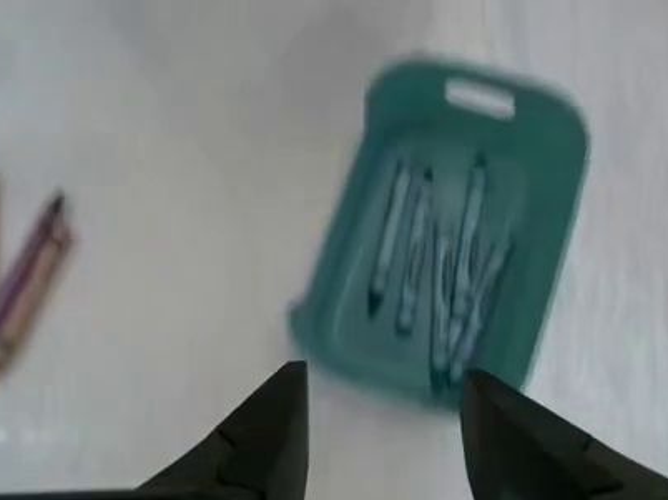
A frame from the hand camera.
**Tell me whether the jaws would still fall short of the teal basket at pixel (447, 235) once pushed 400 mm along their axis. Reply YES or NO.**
NO

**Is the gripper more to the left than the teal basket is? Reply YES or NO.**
YES

